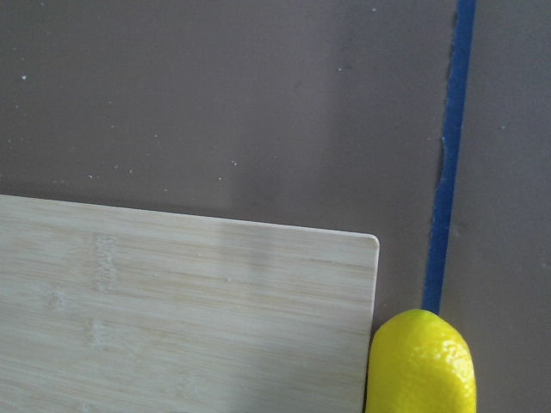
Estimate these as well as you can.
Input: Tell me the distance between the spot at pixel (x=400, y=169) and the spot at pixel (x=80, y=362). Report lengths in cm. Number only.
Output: 24.5
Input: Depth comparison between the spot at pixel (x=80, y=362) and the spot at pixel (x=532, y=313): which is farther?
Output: spot at pixel (x=80, y=362)
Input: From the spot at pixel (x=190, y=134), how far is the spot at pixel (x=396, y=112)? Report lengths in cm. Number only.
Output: 13.3
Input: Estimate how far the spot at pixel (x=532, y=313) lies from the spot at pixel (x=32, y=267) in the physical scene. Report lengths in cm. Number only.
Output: 31.9
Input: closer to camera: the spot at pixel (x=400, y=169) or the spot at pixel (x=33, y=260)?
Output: spot at pixel (x=400, y=169)
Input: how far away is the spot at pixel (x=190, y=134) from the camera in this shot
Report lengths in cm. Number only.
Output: 26.7
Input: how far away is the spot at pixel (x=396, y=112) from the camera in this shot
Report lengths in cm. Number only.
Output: 23.9
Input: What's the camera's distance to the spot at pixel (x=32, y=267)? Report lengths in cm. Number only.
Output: 27.6
